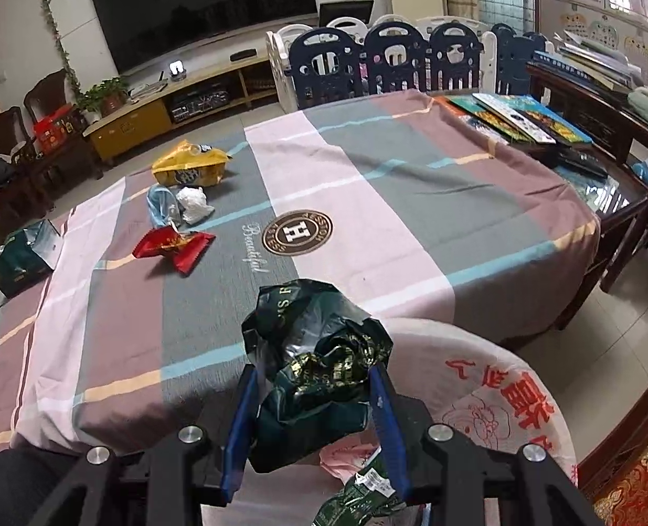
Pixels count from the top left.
**Question:** How much further from the lens than the red wrapper at [172, 247] is the spot at [304, 87]?
**Answer:** The spot at [304, 87] is farther from the camera than the red wrapper at [172, 247] by 1074 millimetres.

**Question:** How much further from the lens than the yellow packet at [188, 166] is the spot at [566, 383]?
**Answer:** The spot at [566, 383] is farther from the camera than the yellow packet at [188, 166] by 163 millimetres.

**Question:** How much further from the lens than the spot at [450, 243] is the spot at [229, 89]?
**Answer:** The spot at [229, 89] is farther from the camera than the spot at [450, 243] by 1718 millimetres.

**Question:** How much further from the lens than the tablecloth at [427, 203] is the spot at [356, 159]?
**Answer:** The spot at [356, 159] is farther from the camera than the tablecloth at [427, 203] by 85 millimetres.

**Question:** How much further from the lens than the spot at [70, 422] is the spot at [229, 234]?
**Answer:** The spot at [229, 234] is farther from the camera than the spot at [70, 422] by 163 millimetres.

**Question:** What is the true 3D distance from the red wrapper at [172, 247] to the yellow packet at [188, 166]?
**Answer:** The straight-line distance between the red wrapper at [172, 247] and the yellow packet at [188, 166] is 146 millimetres.

**Question:** Please estimate how far the tablecloth at [427, 203] lies from the spot at [566, 383].
**Answer:** As the crow flies, the tablecloth at [427, 203] to the spot at [566, 383] is 628 millimetres.

